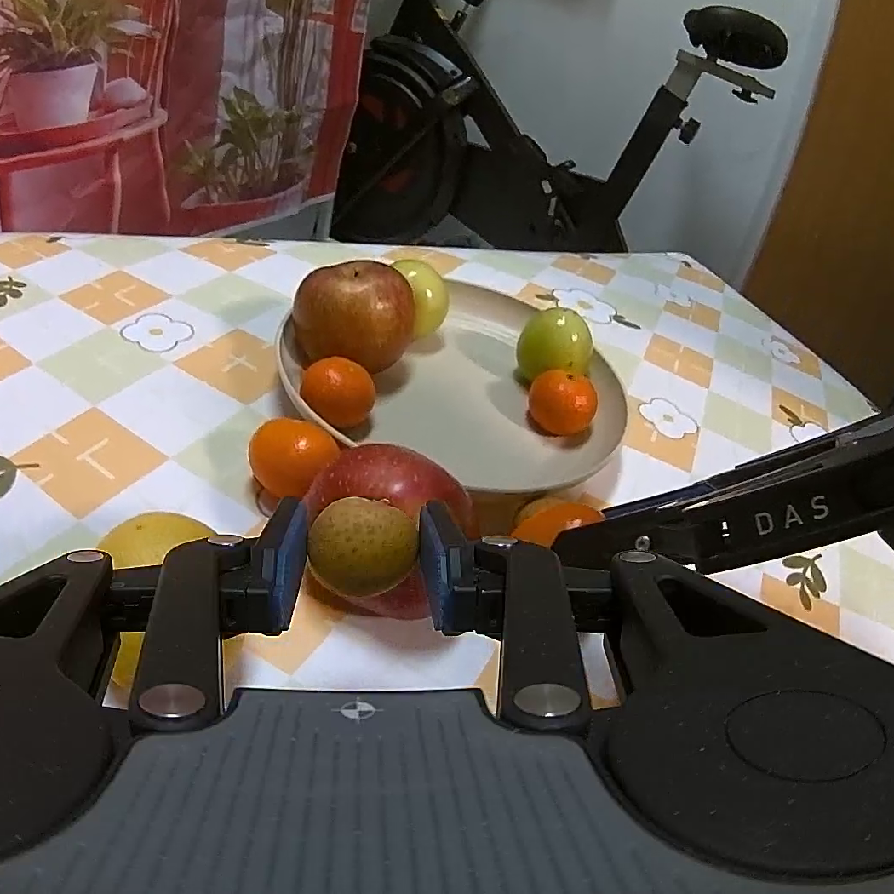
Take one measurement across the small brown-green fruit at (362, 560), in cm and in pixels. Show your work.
Physical span ≈ 2.5 cm
Edge pixels: (362, 498), (362, 597)
Span in pixels = 597 - 498 = 99 px
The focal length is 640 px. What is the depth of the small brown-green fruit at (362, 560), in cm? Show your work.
Depth = focal length × physical span / span in pixels = 640 × 2.5 / 99 = 16.2 cm
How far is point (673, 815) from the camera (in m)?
0.04
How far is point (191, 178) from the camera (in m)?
1.05
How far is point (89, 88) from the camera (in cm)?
78.9
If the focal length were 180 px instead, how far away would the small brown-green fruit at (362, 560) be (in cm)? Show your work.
Depth = focal length × physical span / span in pixels = 180 × 2.5 / 99 = 4.5 cm
